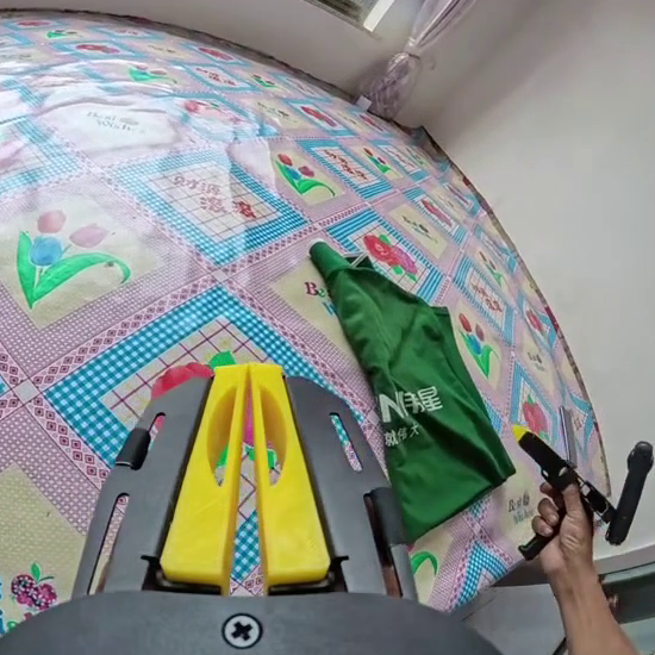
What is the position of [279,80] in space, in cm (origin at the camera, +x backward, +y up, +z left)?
(-119.8, 103.9, 14.4)

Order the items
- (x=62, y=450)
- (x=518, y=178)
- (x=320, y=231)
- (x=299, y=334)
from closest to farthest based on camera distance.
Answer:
(x=62, y=450), (x=299, y=334), (x=320, y=231), (x=518, y=178)

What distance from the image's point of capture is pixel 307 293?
1.604 feet

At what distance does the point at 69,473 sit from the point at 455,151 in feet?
7.100

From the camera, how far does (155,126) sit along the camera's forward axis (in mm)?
541

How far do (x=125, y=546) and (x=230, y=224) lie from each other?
0.488m

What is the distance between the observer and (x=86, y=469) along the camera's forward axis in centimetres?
20.6

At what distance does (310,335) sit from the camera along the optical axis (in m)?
0.445

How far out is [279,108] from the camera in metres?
0.935

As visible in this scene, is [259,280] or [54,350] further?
[259,280]

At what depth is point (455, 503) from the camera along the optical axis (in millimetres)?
441

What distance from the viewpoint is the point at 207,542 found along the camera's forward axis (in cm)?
5.8

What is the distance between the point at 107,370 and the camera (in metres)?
0.263

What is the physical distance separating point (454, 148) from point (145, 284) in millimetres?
1990

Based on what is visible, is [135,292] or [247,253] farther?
[247,253]

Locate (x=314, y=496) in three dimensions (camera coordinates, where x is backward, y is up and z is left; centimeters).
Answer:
(-7.4, -4.0, 0.2)

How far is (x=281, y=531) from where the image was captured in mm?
64

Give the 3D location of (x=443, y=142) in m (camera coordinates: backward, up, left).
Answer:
(-1.831, 1.104, -0.730)

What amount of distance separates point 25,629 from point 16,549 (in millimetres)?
238

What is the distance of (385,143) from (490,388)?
1137 millimetres

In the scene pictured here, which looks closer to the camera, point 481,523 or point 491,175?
point 481,523

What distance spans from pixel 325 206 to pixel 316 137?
15.69 inches

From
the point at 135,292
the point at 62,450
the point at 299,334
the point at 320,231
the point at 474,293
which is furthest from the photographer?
the point at 474,293
